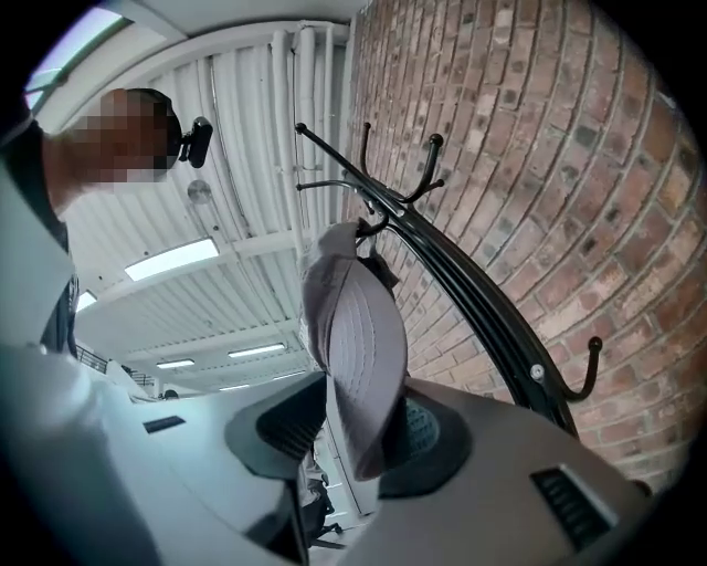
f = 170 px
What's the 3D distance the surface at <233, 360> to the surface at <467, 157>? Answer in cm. About 530.2 centimeters apart.
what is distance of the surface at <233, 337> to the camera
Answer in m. Roughly 2.896 meters from the viewpoint.
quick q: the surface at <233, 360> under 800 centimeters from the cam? Yep
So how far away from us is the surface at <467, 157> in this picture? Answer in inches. It's roughly 12.6 inches from the lens.
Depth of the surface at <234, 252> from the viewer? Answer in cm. It's 152.6 centimeters away.
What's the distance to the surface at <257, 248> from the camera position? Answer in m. I'd estimate 1.636 meters.
